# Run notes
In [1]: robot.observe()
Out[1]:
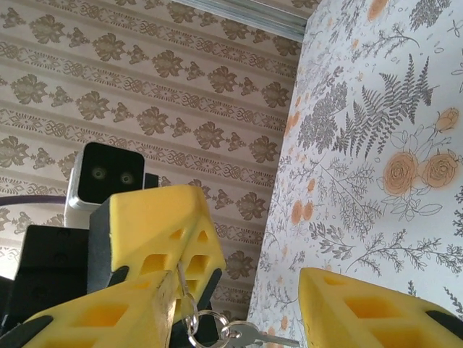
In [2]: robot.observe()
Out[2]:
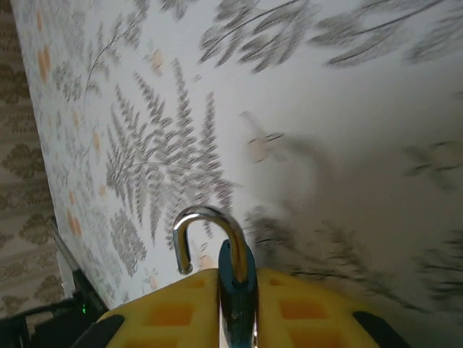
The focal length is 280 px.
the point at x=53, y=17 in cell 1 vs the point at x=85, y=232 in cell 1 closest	the point at x=85, y=232 in cell 1
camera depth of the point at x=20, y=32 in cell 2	40.9 cm
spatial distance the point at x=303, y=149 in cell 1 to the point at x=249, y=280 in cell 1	35.5 cm
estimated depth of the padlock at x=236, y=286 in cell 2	8.3 cm
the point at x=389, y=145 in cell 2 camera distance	6.3 cm
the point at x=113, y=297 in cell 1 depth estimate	7.2 cm
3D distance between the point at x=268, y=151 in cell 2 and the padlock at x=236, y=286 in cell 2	4.2 cm
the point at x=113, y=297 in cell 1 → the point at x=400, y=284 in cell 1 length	23.0 cm
